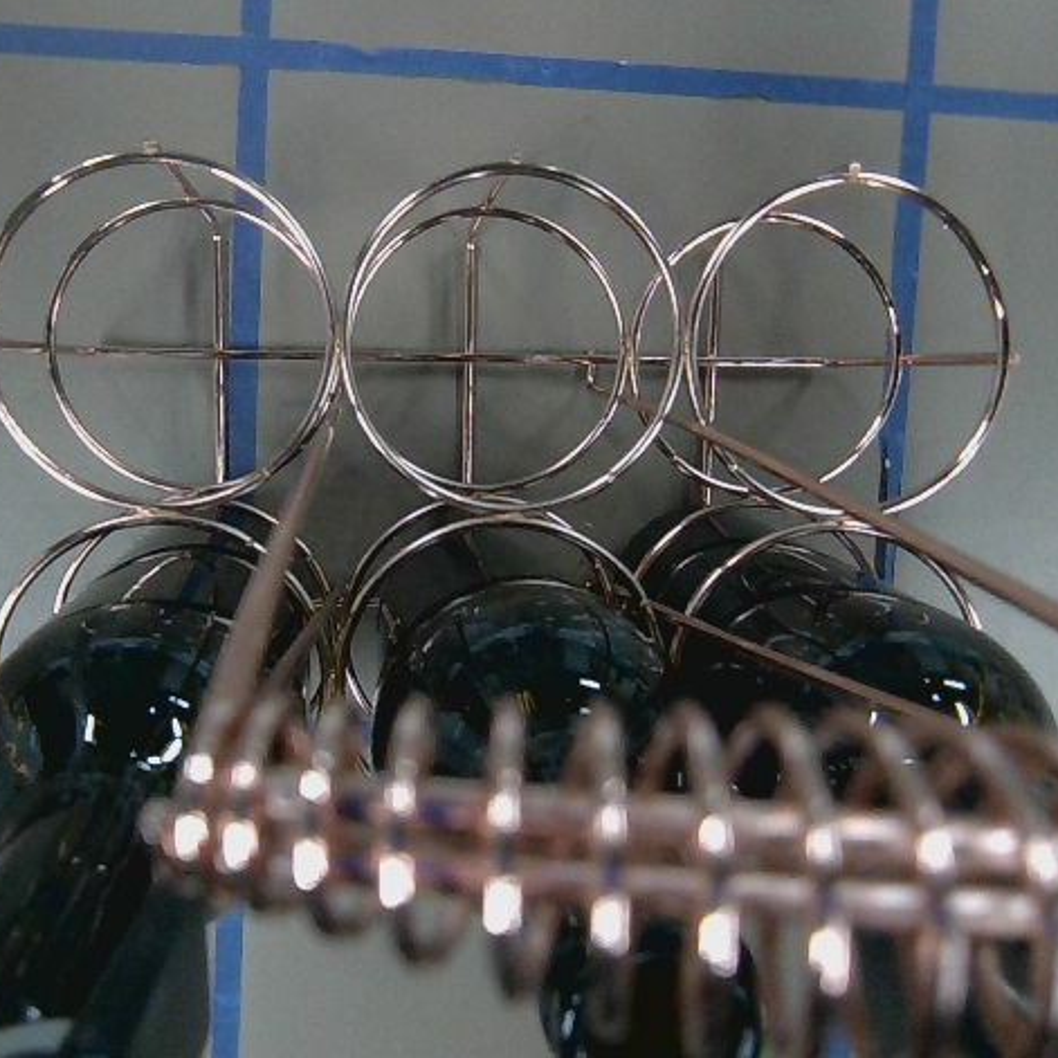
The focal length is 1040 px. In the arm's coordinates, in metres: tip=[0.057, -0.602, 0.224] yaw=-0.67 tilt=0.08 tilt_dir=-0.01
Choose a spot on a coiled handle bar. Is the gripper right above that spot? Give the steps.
Coiled handle bar: pixel (614, 845)
Spot straight below the gripper: (517, 902)
Gap right in the image ≈ 0.009 m
Gap up in the image ≈ 0.020 m
Image right, in the arm's axes = (cos(yaw), sin(yaw)) = (cos(-0.67), sin(-0.67)) = (0.784, -0.621)
Image up, in the arm's axes = (-sin(yaw), cos(yaw)) = (0.621, 0.784)
Move = gap right × image right + gap up × image up = 0.009 × (0.784, -0.621) + 0.020 × (0.621, 0.784) = (0.019, 0.010) m
Target = tip + move = (0.057, -0.602) + (0.019, 0.010) = (0.076, -0.592) m
Length of the move = √(0.019² + 0.010²) = 0.021 m
Lined up (within 0.02 m)? 0.021 ≥ 0.02, so no
